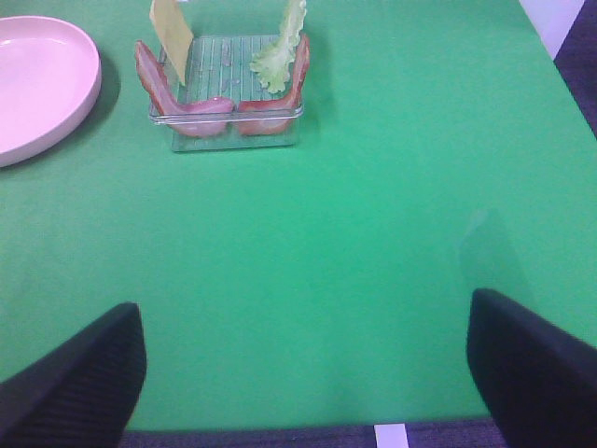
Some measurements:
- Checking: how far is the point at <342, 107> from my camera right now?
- 46.4 centimetres
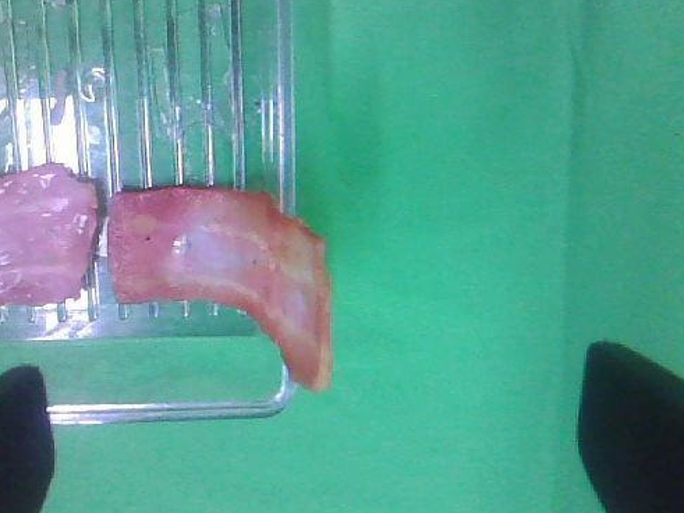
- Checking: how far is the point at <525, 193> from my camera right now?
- 26.7 centimetres
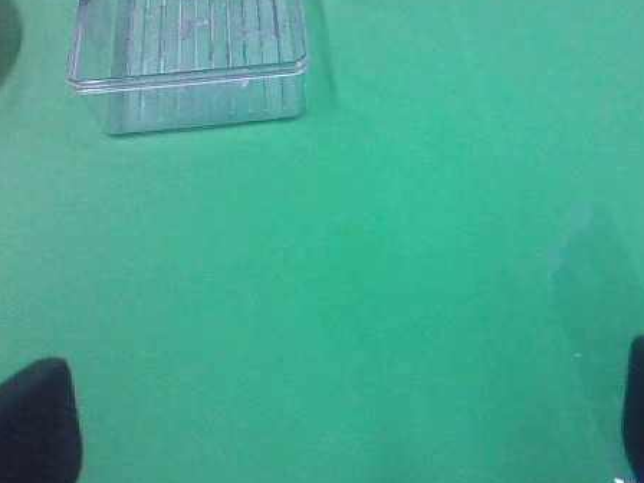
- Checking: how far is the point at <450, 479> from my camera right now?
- 32.0 centimetres
